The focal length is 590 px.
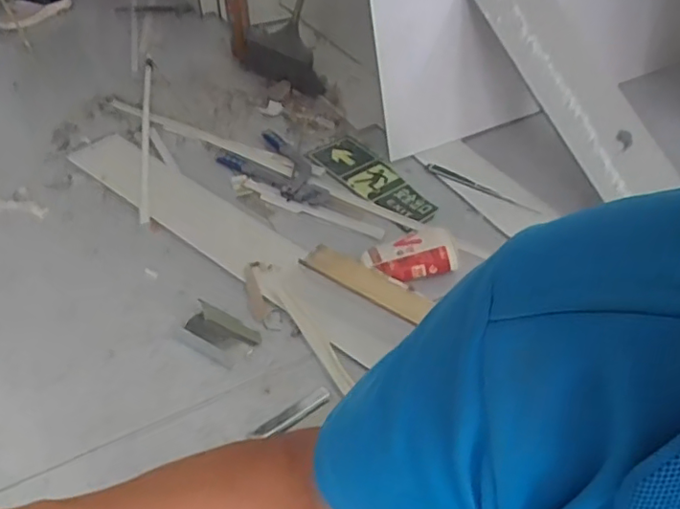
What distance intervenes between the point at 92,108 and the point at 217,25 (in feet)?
1.639

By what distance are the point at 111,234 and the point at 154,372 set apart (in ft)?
1.084

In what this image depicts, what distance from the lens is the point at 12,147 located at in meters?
1.419

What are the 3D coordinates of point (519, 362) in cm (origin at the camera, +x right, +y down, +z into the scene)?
(6.3, 3.8, 20.5)

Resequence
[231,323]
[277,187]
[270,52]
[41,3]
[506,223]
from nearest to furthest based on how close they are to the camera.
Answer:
[231,323] < [506,223] < [277,187] < [270,52] < [41,3]

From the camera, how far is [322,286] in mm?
977

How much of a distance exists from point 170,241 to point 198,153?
0.275 metres

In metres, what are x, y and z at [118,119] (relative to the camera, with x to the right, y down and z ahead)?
(-0.515, -0.315, 1.364)

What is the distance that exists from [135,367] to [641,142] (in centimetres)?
93.4

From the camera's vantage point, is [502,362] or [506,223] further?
[506,223]

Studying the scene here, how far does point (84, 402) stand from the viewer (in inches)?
35.60

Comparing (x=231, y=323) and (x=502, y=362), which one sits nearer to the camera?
(x=502, y=362)

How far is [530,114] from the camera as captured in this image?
126.2 cm

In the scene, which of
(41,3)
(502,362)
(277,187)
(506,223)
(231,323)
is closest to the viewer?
(502,362)

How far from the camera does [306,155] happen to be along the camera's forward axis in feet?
4.241

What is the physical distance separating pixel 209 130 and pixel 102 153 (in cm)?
23.2

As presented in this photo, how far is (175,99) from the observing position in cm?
143.0

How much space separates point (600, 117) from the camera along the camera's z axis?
3.310 ft

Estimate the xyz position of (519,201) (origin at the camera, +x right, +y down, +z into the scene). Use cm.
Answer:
(33.0, -9.8, 108.0)

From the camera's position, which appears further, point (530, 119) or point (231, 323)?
point (530, 119)

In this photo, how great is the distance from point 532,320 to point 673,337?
4.4cm

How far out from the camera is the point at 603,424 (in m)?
0.186

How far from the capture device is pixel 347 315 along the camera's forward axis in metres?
0.943
